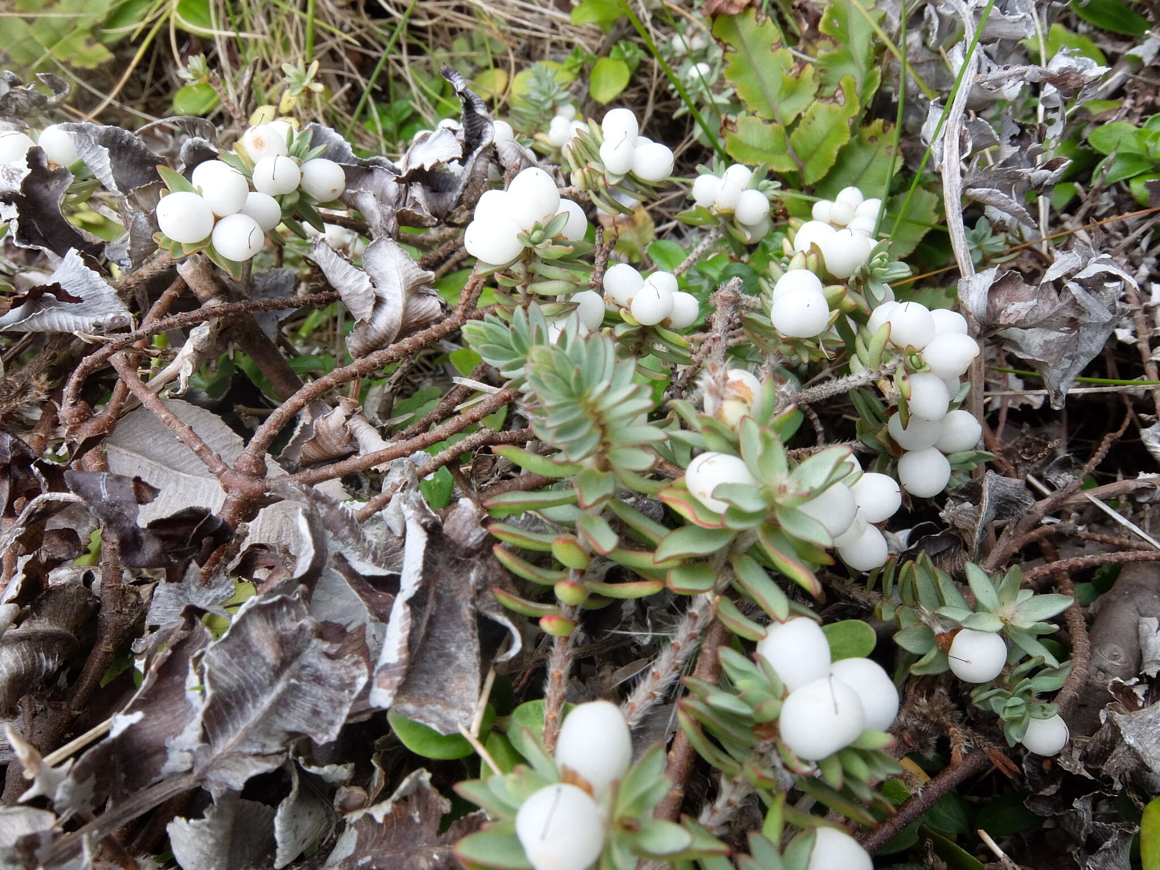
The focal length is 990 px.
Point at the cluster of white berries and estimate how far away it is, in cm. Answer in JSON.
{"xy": [929, 392], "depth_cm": 10.1}
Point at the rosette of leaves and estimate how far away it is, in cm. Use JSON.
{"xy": [761, 748], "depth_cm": 8.1}
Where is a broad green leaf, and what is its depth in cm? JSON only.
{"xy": [763, 67], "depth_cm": 15.7}
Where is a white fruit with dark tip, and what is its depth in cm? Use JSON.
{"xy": [595, 743], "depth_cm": 7.2}
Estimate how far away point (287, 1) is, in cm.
20.6
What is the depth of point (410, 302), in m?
0.115
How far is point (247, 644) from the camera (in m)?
0.088
